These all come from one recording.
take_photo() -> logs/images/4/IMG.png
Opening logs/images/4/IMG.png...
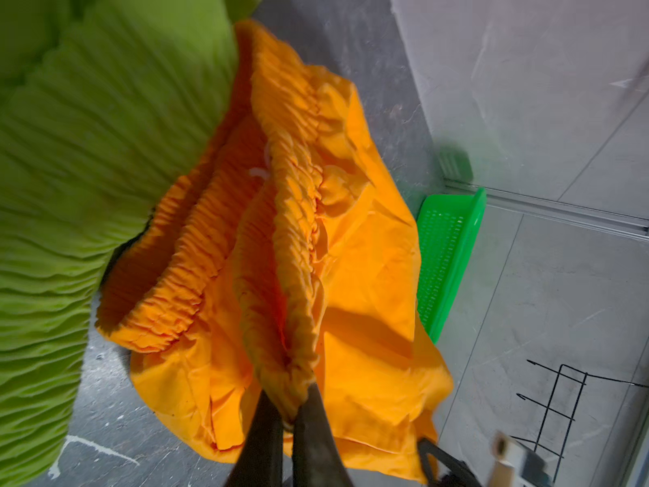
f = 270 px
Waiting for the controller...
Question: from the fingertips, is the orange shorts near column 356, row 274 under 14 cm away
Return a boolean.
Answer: false

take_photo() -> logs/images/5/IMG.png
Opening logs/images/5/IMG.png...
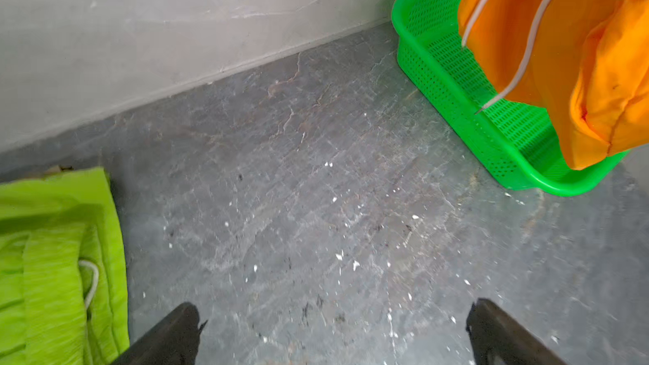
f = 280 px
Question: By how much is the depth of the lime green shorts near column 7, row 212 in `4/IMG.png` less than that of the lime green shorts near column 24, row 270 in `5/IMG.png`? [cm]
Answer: 21.3 cm

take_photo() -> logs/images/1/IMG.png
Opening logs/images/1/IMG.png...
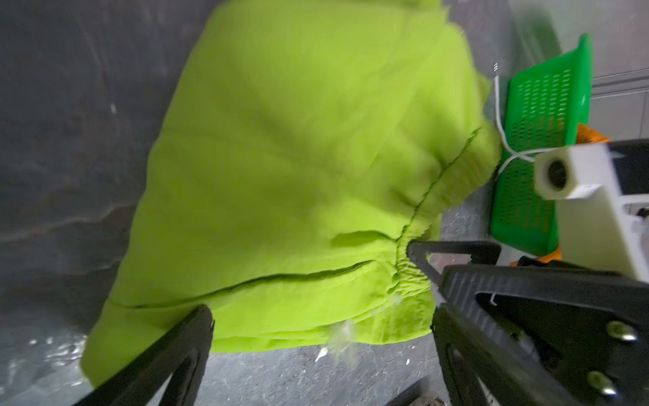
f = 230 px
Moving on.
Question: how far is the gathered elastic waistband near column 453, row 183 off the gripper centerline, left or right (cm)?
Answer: 11.4 cm right

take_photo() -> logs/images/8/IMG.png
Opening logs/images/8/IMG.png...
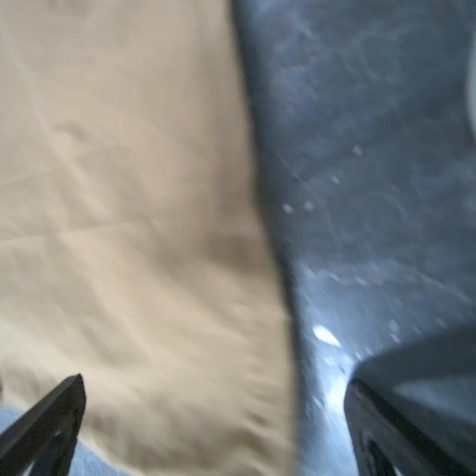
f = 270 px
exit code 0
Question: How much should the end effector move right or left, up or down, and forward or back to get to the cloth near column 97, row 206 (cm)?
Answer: 6.0 cm left, 3.8 cm up and 7.2 cm forward

